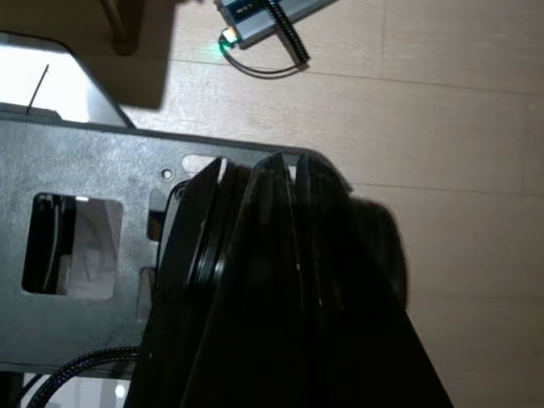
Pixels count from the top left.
- Depth of the spot at [296, 32] from the viewer (cm)?
- about 96.2 cm
- distance camera the spot at [521, 270]
Report lengths in cm.
- about 103.0 cm
- I want to know how far the spot at [467, 149] is from the camera. Report lengths in cm.
- about 102.8 cm
- Distance of the spot at [376, 29] from camera < 69 cm? Yes or no?
- no
- How far off is the spot at [515, 26] from the spot at [521, 270] (cm)?
- about 47.7 cm
- What distance separates the spot at [251, 102] from the camera (cm)?
- about 98.8 cm
